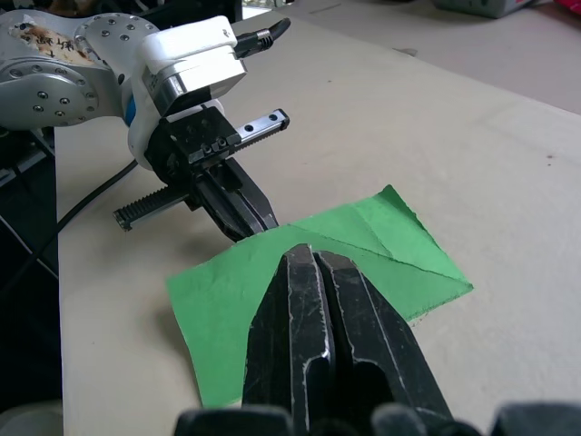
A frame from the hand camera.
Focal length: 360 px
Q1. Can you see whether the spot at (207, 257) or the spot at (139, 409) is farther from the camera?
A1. spot at (207, 257)

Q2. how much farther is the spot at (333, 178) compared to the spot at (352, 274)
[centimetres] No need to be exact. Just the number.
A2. 19

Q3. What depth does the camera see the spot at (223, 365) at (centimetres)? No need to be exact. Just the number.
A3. 18

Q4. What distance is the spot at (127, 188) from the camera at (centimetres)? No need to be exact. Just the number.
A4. 32

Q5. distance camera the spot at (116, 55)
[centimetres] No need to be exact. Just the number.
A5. 22

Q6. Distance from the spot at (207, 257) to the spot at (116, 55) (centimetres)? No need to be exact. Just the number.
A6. 14

